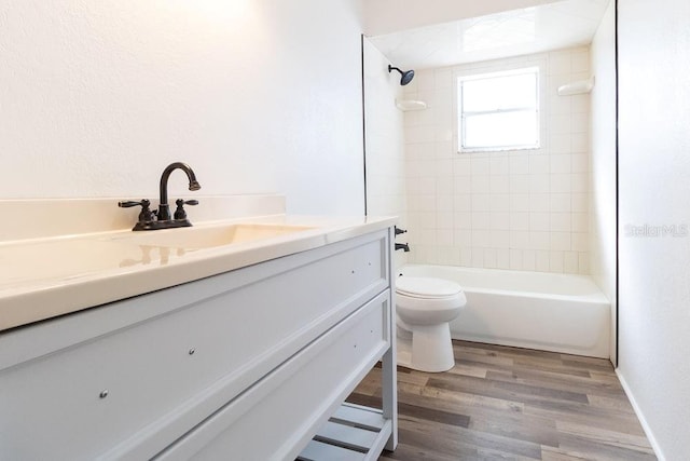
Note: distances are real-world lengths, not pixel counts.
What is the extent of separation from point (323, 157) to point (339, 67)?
56 cm

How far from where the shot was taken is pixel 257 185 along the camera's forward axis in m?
1.64

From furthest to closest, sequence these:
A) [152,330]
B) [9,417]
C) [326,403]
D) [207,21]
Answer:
1. [207,21]
2. [326,403]
3. [152,330]
4. [9,417]

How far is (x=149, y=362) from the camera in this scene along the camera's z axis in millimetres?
546

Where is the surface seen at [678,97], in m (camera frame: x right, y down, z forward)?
(1.05, -0.42, 1.29)

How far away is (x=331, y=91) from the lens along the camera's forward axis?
221 cm

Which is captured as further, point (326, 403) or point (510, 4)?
point (510, 4)

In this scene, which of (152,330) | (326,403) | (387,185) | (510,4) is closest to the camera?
(152,330)

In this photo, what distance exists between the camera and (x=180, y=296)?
583mm

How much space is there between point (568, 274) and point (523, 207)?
60 centimetres

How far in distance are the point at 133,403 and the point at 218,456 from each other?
219 millimetres

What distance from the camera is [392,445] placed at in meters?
1.55

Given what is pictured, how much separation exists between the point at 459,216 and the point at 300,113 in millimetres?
1989

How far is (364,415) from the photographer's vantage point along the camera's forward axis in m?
1.65

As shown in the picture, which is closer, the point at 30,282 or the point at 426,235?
the point at 30,282

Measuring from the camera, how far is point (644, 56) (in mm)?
1662

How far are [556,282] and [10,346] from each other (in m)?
3.28

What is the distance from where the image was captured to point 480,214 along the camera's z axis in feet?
11.1

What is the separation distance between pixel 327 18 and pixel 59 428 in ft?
7.19

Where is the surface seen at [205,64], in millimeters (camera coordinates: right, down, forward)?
(-471, -561, 1390)

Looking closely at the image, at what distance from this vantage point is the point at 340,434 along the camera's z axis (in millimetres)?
1538

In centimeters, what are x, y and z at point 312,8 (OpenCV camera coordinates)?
(-16, -110, 203)

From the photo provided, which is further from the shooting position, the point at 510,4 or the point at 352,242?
the point at 510,4
